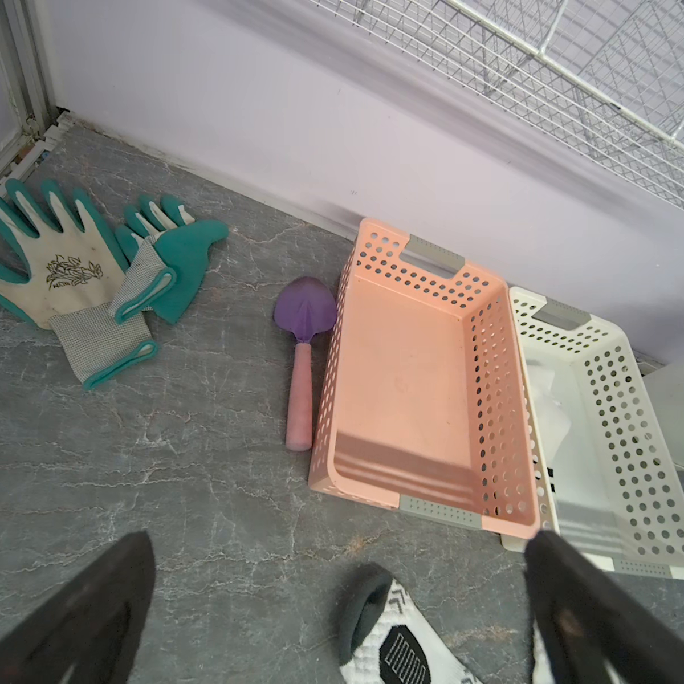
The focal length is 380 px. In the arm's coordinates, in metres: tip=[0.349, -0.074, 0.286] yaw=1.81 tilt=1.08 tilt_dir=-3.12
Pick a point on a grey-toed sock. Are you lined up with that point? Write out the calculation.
Grey-toed sock: pixel (397, 645)
Going straight down, the gripper lands at: (203, 587)
Offset right in the image ≈ 0.159 m
Offset up in the image ≈ -0.038 m
Image right, in the arm's axes = (cos(yaw), sin(yaw)) = (cos(1.81), sin(1.81)) = (-0.237, 0.972)
Image up, in the arm's axes = (-sin(yaw), cos(yaw)) = (-0.972, -0.237)
Move = offset right × image right + offset up × image up = 0.159 × (-0.237, 0.972) + (-0.038) × (-0.972, -0.237) = (-0.001, 0.164) m
Goal = tip + move = (0.349, -0.074) + (-0.001, 0.164) = (0.348, 0.090) m
Distance to move = √((-0.001)² + 0.164²) = 0.164 m
Lined up (within 0.02 m)? 0.164 ≥ 0.02, so no
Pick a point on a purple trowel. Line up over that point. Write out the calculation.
Purple trowel: pixel (304, 331)
Going straight down, the gripper lands at: (203, 587)
Offset right in the image ≈ 0.064 m
Offset up in the image ≈ 0.223 m
Image right, in the arm's axes = (cos(yaw), sin(yaw)) = (cos(1.81), sin(1.81)) = (-0.237, 0.972)
Image up, in the arm's axes = (-sin(yaw), cos(yaw)) = (-0.972, -0.237)
Move = offset right × image right + offset up × image up = 0.064 × (-0.237, 0.972) + 0.223 × (-0.972, -0.237) = (-0.232, 0.009) m
Goal = tip + move = (0.349, -0.074) + (-0.232, 0.009) = (0.117, -0.065) m
Distance to move = √((-0.232)² + 0.009²) = 0.232 m
Already lined up (within 0.02 m)? 0.232 ≥ 0.02, so no
